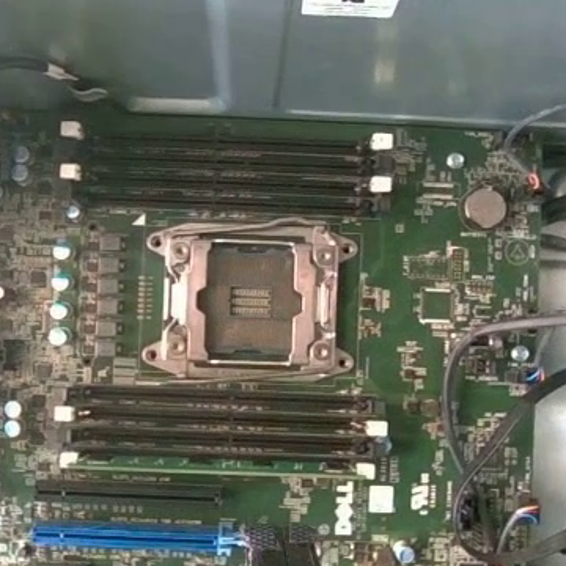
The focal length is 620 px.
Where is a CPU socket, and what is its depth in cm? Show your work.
Pixel: (249, 290)
Opposite edges: (165, 298), (337, 298)
Size in the image = 337 - 165 = 172 px
Actual size ≈ 8.4 cm
Distance from the camera = focal length * actual size / size in the image = 620 * 8.4 / 172 = 30.3 cm
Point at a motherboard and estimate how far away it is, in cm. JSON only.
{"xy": [211, 310], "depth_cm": 30.4}
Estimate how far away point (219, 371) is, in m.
0.30
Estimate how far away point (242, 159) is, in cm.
30.7
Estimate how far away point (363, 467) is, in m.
0.30
